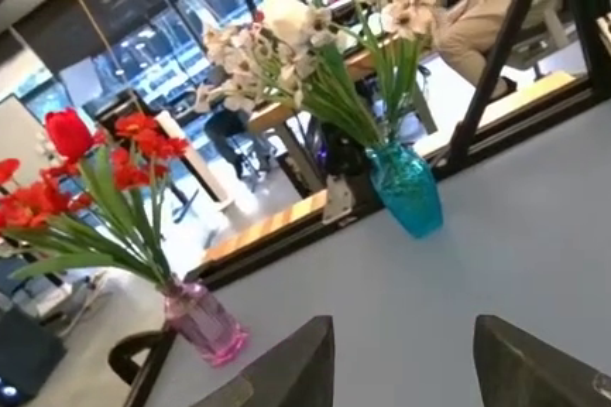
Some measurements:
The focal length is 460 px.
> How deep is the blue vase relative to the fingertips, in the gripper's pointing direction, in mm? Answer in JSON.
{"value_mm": 439}
